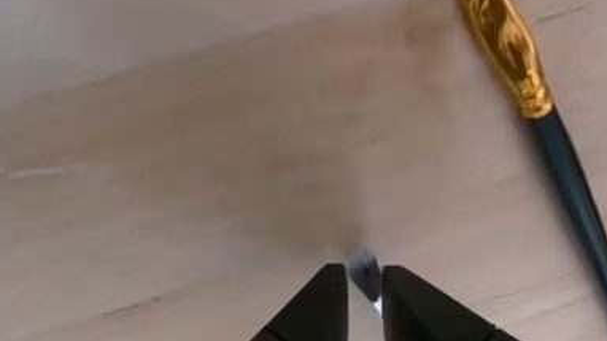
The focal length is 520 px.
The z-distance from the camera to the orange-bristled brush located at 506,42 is ten centimetres.
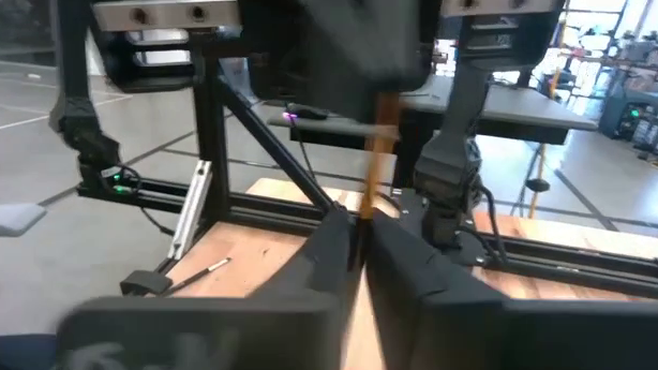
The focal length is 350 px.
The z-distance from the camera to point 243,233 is fifty-six centimetres.
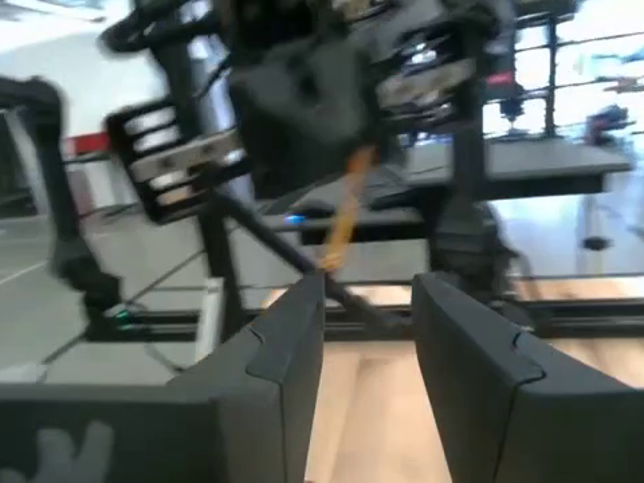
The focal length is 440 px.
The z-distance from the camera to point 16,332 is two hundred eighty-four centimetres.
